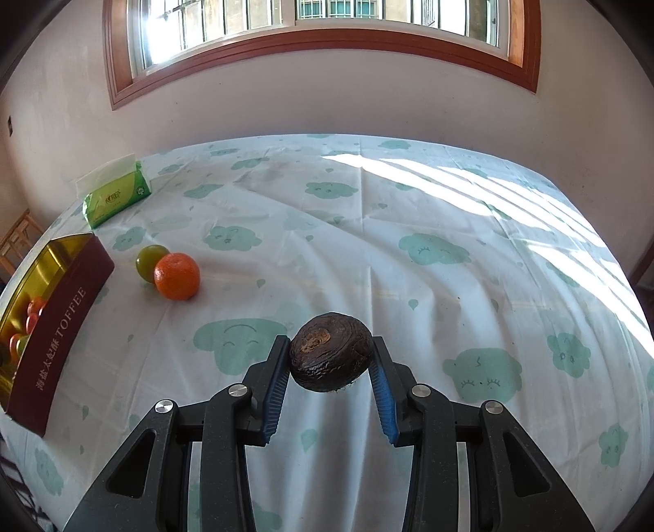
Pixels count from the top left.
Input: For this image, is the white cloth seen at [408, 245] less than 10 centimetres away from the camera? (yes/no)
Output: no
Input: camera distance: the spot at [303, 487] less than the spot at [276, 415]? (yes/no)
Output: no
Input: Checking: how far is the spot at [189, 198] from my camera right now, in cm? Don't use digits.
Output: thirty-one centimetres
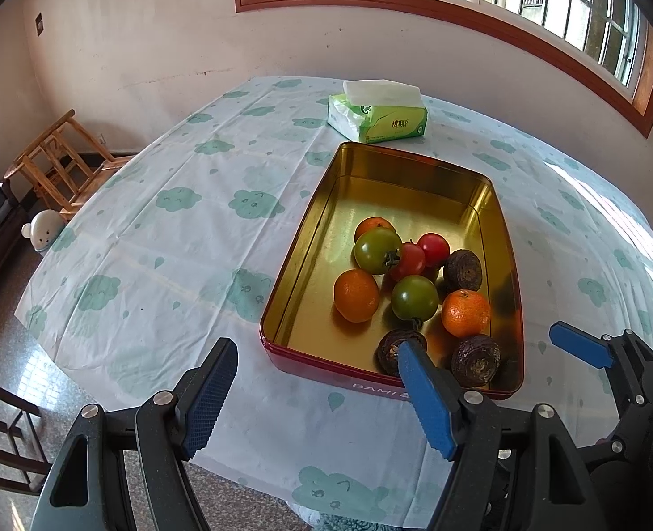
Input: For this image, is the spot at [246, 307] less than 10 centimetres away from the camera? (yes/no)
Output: no
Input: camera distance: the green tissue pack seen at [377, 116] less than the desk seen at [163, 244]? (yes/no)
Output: no
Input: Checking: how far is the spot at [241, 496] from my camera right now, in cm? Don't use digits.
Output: fifty-three centimetres
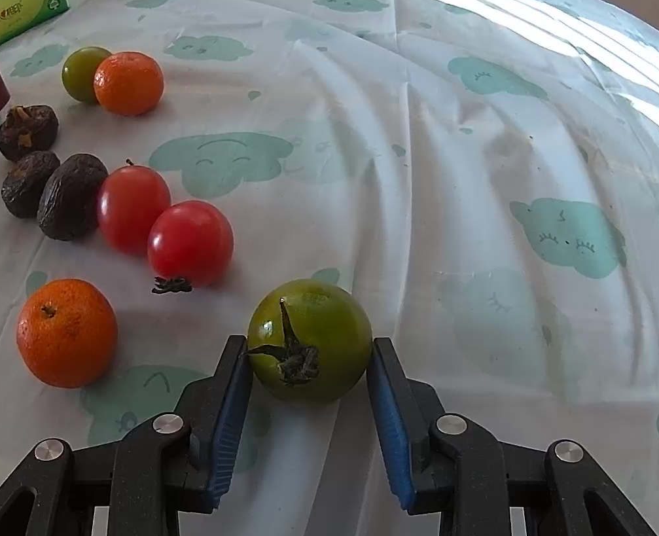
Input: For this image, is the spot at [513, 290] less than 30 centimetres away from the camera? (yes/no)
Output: yes
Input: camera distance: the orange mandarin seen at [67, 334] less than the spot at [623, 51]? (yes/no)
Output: yes
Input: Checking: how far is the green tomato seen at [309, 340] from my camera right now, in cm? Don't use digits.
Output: eleven centimetres
